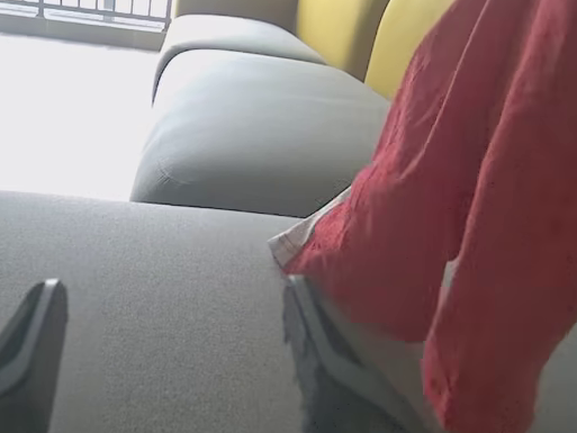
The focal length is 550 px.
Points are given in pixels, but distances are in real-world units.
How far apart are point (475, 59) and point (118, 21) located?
3414 mm

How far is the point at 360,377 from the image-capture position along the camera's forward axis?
8.3 centimetres

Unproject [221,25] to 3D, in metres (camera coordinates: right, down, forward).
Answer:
(-0.258, -0.735, 2.093)

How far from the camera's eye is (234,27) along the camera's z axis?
2.055m

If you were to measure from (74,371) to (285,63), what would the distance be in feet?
4.308

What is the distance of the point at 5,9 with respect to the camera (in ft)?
10.162

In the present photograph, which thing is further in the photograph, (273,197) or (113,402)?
(273,197)

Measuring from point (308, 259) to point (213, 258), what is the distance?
7.5 cm

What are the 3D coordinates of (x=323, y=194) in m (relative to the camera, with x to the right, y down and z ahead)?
(0.042, -0.029, 0.740)

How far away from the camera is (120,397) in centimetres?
28.1

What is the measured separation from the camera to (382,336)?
369mm

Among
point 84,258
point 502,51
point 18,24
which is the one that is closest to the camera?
point 502,51

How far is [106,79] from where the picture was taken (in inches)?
95.18

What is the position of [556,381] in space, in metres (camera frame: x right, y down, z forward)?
(0.161, 0.101, 0.375)

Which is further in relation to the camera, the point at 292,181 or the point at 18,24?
the point at 18,24

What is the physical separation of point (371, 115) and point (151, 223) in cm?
68.6

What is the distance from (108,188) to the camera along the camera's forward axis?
4.564 feet

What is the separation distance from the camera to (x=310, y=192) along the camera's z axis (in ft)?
2.417

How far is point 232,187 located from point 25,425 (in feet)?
2.111

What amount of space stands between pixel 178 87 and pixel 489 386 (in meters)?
0.984

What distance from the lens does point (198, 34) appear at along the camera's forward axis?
1.829 m

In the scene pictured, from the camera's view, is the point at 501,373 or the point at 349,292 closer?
the point at 501,373

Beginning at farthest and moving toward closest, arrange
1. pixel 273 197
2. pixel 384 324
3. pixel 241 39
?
pixel 241 39 > pixel 273 197 > pixel 384 324
